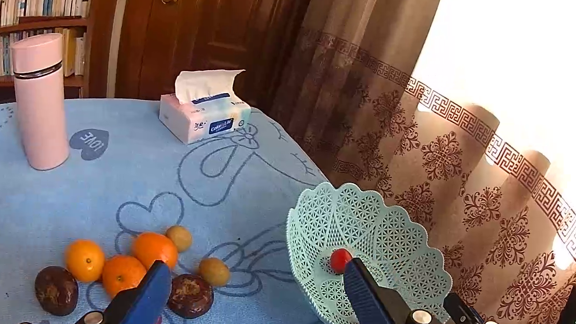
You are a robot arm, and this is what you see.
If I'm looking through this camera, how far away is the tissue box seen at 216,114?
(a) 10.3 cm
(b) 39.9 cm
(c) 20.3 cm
b
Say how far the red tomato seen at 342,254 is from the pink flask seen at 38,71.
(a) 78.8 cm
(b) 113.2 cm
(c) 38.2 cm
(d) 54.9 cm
c
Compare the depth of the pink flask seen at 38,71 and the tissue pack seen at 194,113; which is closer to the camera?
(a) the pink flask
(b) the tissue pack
a
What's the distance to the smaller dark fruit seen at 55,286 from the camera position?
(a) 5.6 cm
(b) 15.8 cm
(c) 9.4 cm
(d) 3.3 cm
b
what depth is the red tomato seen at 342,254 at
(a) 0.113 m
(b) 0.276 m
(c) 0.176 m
b
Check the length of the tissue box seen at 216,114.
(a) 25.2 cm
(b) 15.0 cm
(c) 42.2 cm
b
